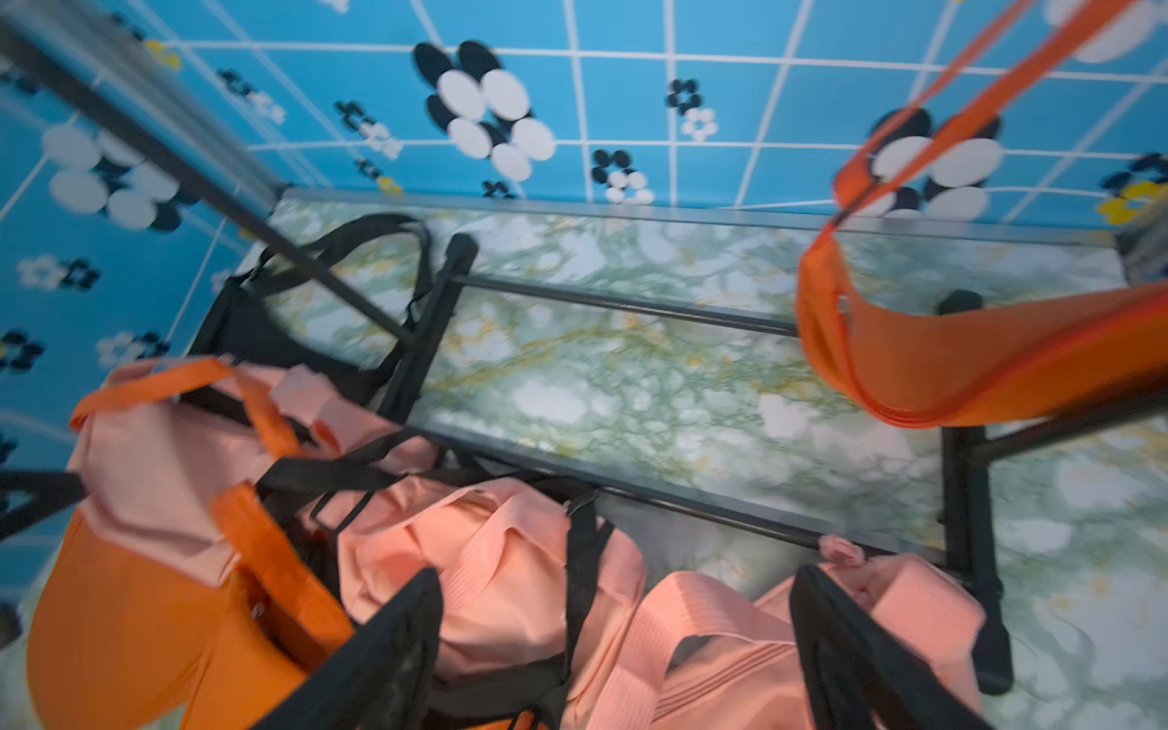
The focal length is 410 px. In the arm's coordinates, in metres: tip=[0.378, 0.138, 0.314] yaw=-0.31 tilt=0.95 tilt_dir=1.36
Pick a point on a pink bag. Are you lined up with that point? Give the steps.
Pink bag: at (736, 685)
Going straight down, the gripper lands at: (653, 586)
Gap right in the picture ≈ 0.055 m
Gap up in the picture ≈ -0.058 m
Picture right, in the arm's axes = (cos(yaw), sin(yaw)) = (cos(-0.31), sin(-0.31)) = (0.952, -0.305)
Picture up, in the arm's axes = (-sin(yaw), cos(yaw)) = (0.305, 0.952)
Move = gap right × picture right + gap up × picture up = 0.055 × (0.952, -0.305) + (-0.058) × (0.305, 0.952) = (0.035, -0.072) m
Goal = tip + move = (0.378, 0.138) + (0.035, -0.072) = (0.413, 0.066) m
Distance to move = √(0.035² + (-0.072)²) = 0.080 m
Lined up (within 0.02 m)? 0.080 ≥ 0.02, so no
